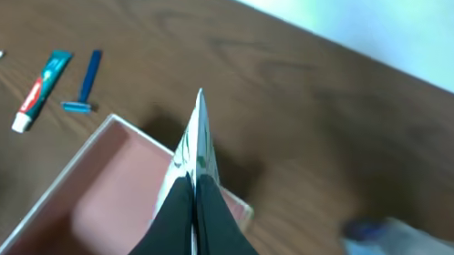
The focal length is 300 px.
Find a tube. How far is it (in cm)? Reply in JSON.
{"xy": [28, 111], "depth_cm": 43.7}
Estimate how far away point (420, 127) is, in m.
0.431
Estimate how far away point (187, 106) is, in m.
0.455
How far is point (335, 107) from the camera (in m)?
0.448
